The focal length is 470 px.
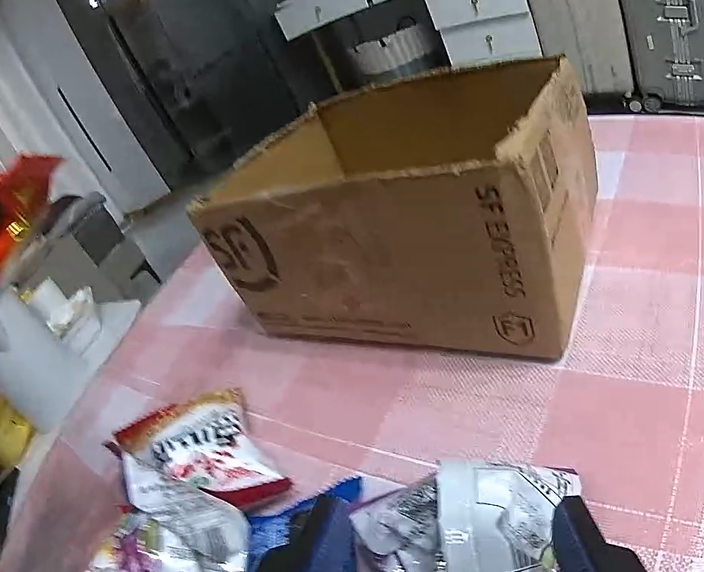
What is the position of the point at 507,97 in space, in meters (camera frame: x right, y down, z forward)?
(0.096, -0.133, 0.289)

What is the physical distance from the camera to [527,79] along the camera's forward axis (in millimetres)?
273

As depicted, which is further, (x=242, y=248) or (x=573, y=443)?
(x=242, y=248)

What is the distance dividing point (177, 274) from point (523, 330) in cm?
45.1

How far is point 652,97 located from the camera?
4.461ft

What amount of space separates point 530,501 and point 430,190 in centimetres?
12.1

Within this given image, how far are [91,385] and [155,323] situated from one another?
105 millimetres

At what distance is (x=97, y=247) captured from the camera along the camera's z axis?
1.722 metres

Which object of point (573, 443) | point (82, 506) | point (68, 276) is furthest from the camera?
point (68, 276)

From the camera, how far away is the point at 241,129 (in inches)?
93.15

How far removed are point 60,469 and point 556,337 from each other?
44.5cm

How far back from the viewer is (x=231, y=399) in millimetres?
254

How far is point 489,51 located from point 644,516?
1.811 meters

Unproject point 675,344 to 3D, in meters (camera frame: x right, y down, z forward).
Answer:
(0.152, 0.022, 0.184)

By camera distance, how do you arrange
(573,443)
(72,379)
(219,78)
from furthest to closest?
(219,78) > (72,379) > (573,443)

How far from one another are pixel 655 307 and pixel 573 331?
0.156 feet

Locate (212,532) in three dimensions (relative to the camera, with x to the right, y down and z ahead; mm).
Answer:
(-58, 91, 159)

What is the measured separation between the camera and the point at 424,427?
0.215 metres

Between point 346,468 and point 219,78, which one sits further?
point 219,78

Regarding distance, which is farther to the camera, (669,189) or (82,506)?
(82,506)

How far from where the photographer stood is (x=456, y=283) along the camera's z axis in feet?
0.690

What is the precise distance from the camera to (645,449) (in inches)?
6.06

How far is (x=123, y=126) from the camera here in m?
2.746
